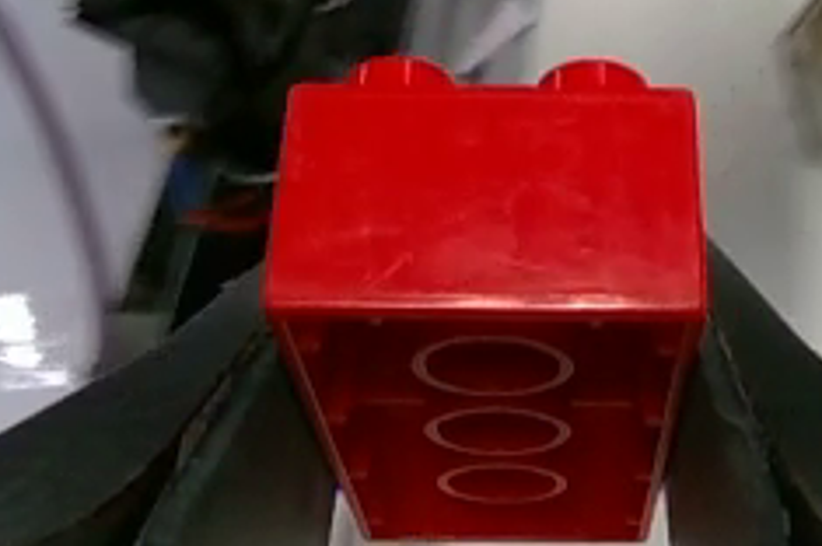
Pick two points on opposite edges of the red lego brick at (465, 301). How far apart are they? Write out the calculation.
Actual size ≈ 3.1 cm
Edges: (267, 301), (704, 301)
Size in pixels = 704 - 267 = 437 px
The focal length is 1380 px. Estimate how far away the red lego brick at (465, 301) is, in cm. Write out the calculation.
Depth = focal length × actual size / size in pixels = 1380 × 3.1 / 437 = 9.8 cm
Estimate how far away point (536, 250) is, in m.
0.10
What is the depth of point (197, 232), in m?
0.53
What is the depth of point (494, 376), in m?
0.11
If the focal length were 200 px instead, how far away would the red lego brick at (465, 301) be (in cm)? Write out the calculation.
Depth = focal length × actual size / size in pixels = 200 × 3.1 / 437 = 1.4 cm
